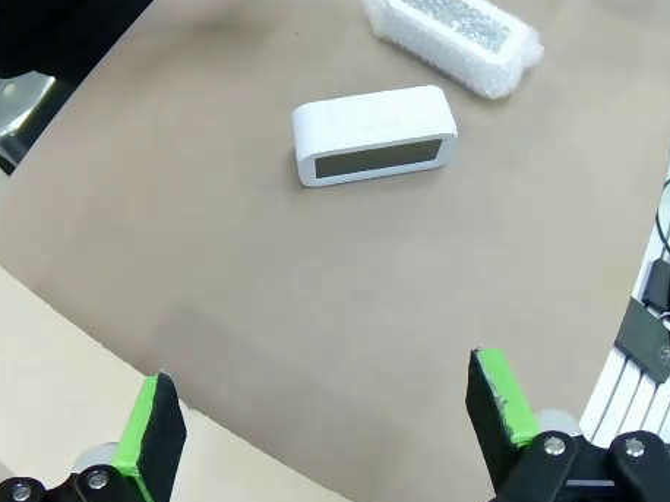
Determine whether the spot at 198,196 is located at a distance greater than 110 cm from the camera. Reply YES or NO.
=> NO
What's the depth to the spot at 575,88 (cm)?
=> 51.2
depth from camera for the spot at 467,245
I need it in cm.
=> 46.4
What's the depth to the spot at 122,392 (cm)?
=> 31.9
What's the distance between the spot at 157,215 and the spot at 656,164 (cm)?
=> 51.1
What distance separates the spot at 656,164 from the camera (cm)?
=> 48.9
